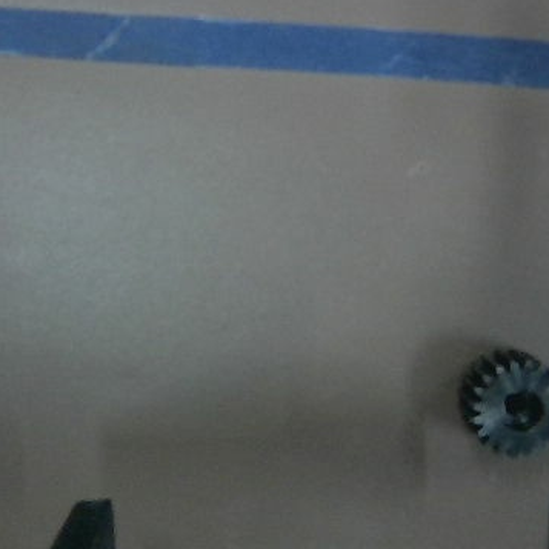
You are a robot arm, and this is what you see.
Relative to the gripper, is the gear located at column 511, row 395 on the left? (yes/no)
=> No
